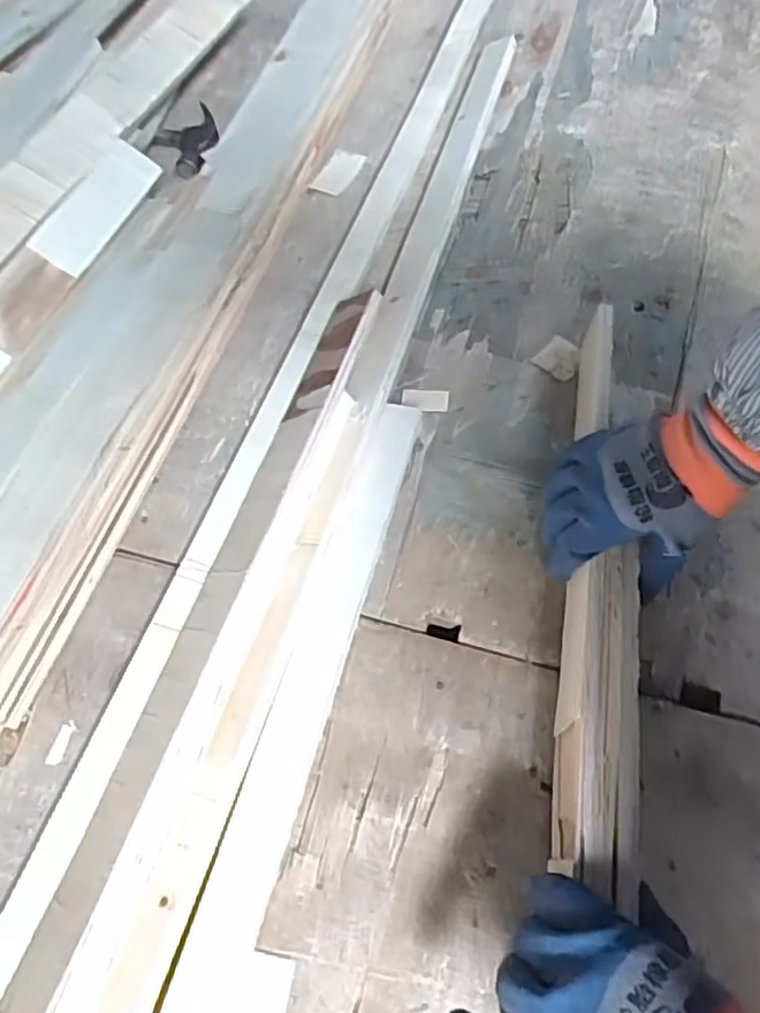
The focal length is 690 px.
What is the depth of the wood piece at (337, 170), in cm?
76.2
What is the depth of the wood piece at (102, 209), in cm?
67.6
